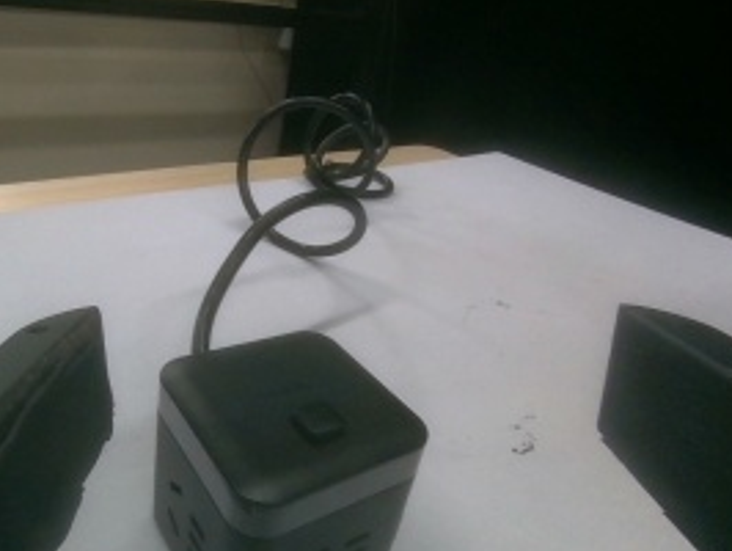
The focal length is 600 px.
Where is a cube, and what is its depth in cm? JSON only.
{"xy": [287, 469], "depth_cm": 14.2}
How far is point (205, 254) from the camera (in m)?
0.36
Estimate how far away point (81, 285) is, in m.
0.31
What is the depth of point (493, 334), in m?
0.33
